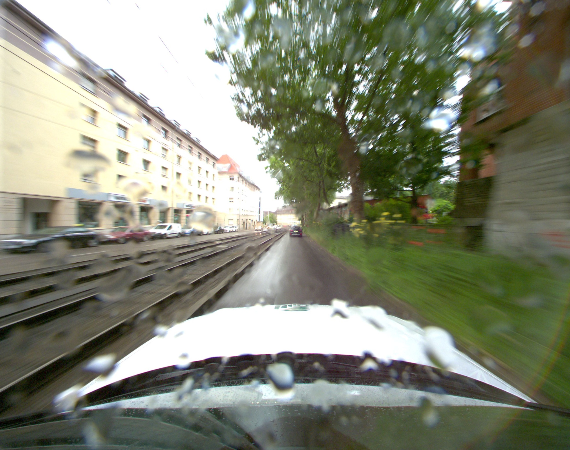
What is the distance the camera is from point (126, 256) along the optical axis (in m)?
10.6

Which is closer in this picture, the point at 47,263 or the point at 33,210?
the point at 47,263

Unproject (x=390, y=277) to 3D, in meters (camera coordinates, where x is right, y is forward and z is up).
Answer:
(2.51, 5.26, -1.31)

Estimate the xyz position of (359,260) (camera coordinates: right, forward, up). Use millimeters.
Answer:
(2243, 6789, -1142)

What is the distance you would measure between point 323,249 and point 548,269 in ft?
33.6

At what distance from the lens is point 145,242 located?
2051cm

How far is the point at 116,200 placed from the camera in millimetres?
22944

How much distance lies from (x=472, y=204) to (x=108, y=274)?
78.1 ft

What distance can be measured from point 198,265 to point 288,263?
12.8 ft

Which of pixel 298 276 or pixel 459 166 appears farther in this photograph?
pixel 459 166

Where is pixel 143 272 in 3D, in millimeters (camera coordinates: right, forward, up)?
(-5546, 8155, -1828)

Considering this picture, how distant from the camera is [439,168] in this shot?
14.1 m

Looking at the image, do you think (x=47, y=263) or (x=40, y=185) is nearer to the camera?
(x=47, y=263)

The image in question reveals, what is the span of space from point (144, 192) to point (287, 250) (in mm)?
23447

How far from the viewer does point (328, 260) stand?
10410 millimetres

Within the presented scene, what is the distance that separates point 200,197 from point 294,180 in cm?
2243

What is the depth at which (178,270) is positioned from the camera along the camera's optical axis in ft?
25.2

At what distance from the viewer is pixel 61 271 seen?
7445 millimetres

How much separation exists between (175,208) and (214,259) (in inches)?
1133

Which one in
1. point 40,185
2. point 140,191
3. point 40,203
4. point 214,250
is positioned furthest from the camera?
point 140,191

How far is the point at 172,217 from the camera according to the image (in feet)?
109

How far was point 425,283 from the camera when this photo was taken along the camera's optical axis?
338cm

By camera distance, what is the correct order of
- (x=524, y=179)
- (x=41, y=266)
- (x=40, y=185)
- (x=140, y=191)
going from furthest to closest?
(x=140, y=191) > (x=40, y=185) > (x=41, y=266) > (x=524, y=179)
